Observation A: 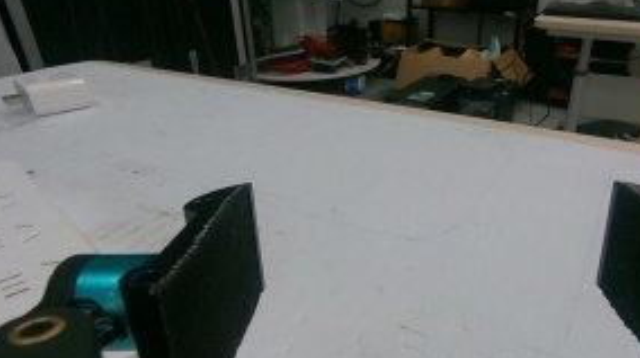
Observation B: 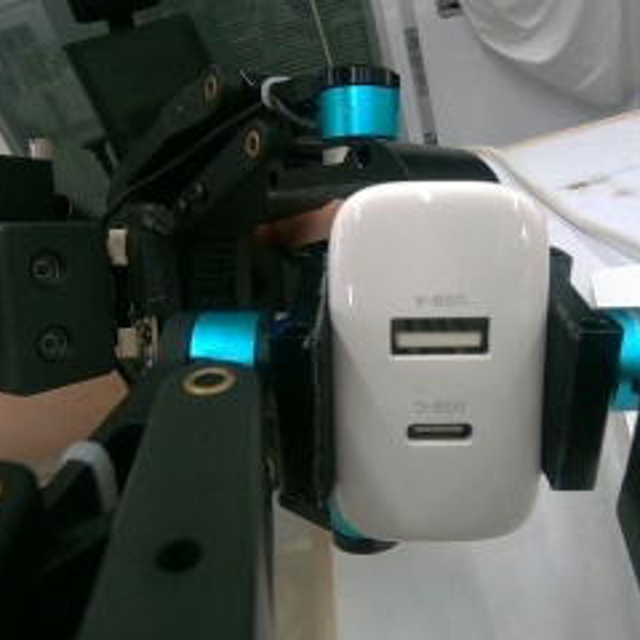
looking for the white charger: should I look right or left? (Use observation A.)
left
